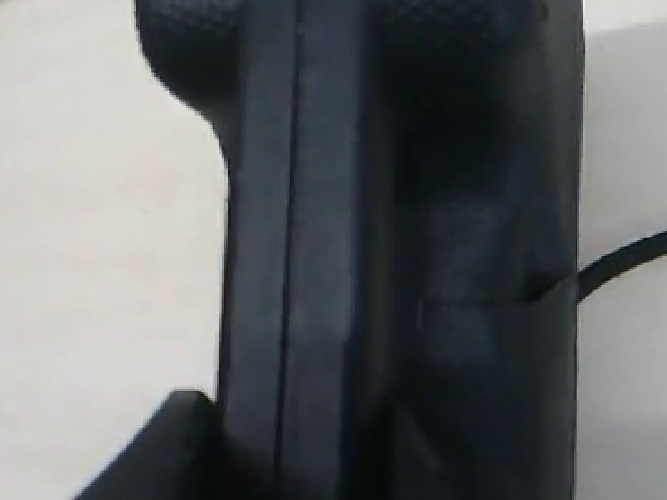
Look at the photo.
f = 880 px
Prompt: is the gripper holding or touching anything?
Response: Can't tell for sure from this view.

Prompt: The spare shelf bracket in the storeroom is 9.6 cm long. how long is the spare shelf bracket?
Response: The spare shelf bracket is 9.6 cm long.

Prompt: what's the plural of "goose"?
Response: The plural of "goose" is "geese".

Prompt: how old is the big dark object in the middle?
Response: Can't tell from a photo.

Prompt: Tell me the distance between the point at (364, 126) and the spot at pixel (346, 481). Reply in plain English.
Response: Around 1.6 inches, point to point.

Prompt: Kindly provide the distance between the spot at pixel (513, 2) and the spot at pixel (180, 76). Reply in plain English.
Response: ~1.8 inches

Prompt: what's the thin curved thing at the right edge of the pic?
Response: It's a black cord.

